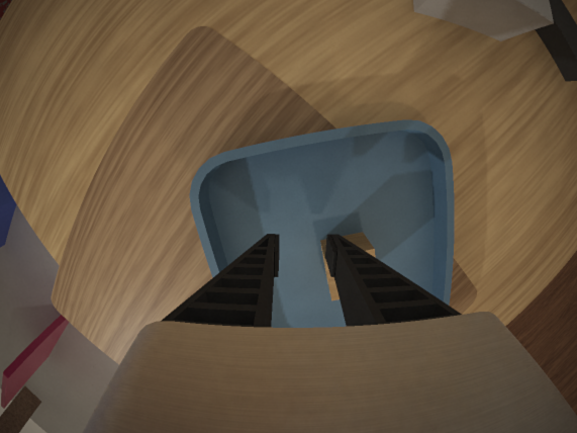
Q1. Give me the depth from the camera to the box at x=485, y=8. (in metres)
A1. 0.104 metres

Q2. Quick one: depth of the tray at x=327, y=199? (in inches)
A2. 6.9 inches

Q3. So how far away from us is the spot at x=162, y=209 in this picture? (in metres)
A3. 0.184 metres

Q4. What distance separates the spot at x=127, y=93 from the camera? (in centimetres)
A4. 16.0 centimetres

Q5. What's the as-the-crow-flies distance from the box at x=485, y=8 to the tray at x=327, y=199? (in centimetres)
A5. 17.3 centimetres

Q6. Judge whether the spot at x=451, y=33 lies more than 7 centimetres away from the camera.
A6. yes

